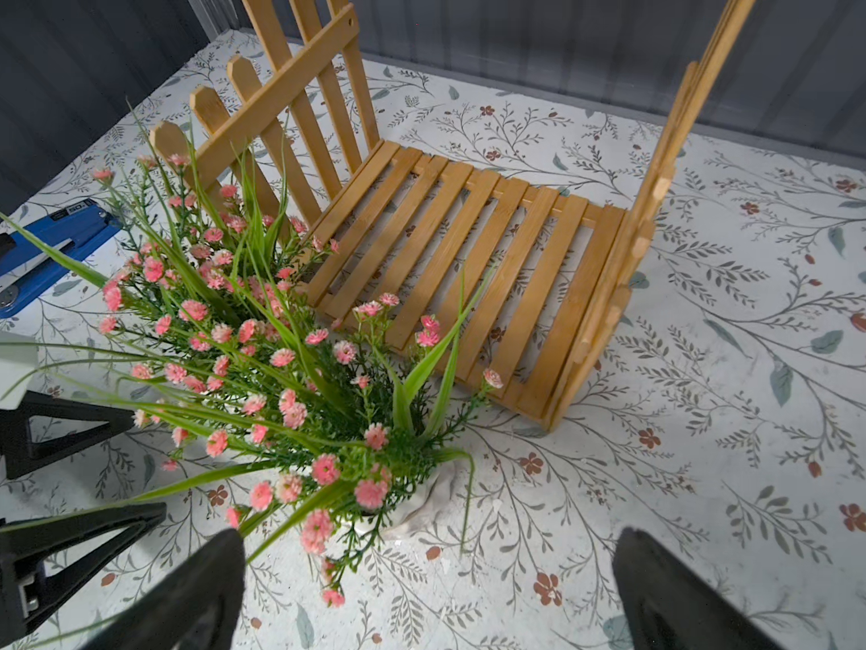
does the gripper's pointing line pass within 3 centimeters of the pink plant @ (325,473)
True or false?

false

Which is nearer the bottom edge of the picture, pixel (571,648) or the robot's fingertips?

Pixel (571,648) is closer to the bottom edge than the robot's fingertips.

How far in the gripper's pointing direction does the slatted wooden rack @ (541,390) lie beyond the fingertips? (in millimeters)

187 millimeters in the pointing direction.

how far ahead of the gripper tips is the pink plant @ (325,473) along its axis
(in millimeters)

49 millimeters in the pointing direction.

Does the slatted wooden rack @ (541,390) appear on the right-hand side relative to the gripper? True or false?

true

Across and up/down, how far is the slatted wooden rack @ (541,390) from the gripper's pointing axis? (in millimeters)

Move 77 millimeters right and 79 millimeters down.

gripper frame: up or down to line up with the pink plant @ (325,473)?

The gripper should go down.

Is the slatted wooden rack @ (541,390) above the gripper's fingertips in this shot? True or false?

True.

